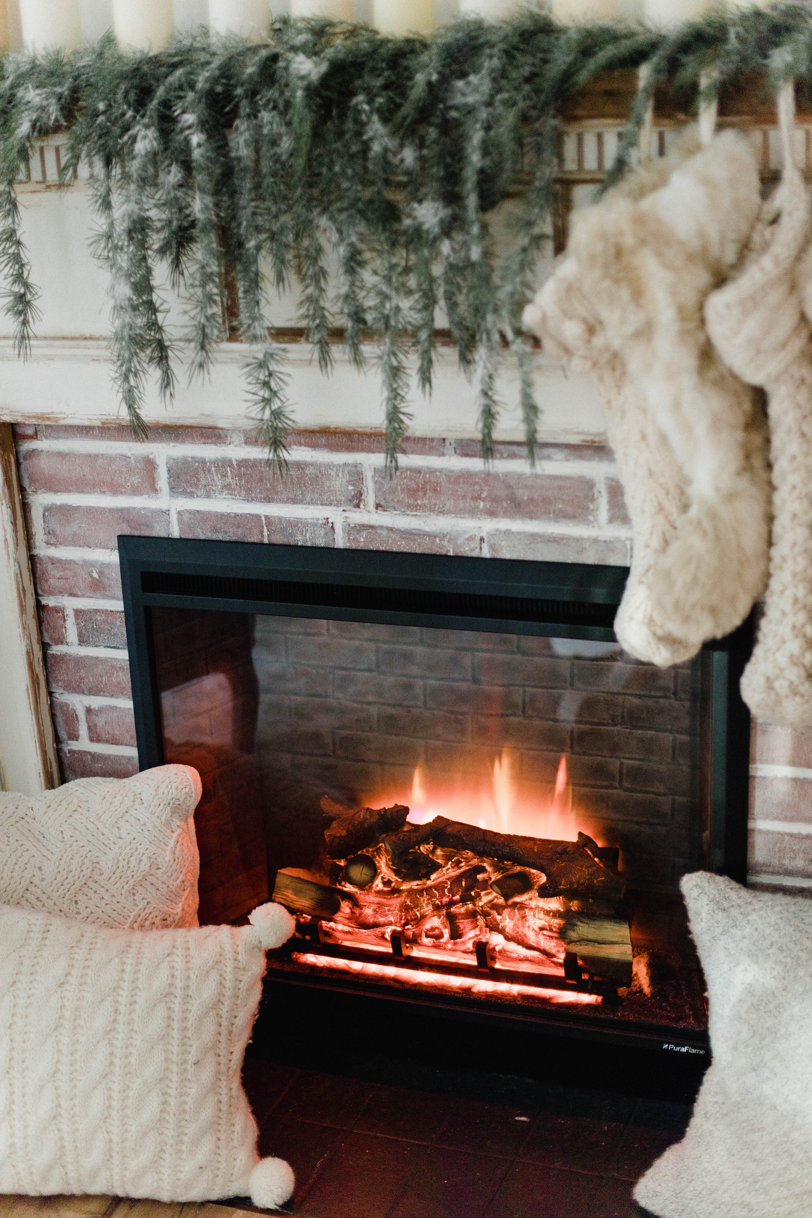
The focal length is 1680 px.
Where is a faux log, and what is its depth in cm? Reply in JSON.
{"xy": [522, 853], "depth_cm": 189.3}
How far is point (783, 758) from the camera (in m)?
1.72
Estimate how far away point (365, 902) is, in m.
1.94
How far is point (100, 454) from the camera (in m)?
1.85
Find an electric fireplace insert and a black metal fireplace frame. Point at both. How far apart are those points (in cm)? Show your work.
Electric fireplace insert: at (444, 776), depth ≈ 193.4 cm
Black metal fireplace frame: at (444, 609), depth ≈ 176.8 cm
Gap in the image plane ≈ 19.2 cm
Depth gap = 193.4 - 176.8 = 16.6 cm
Distance = √(gap in the image plane² + depth gap²) = √(19.2² + 16.6²) = 25.4 cm
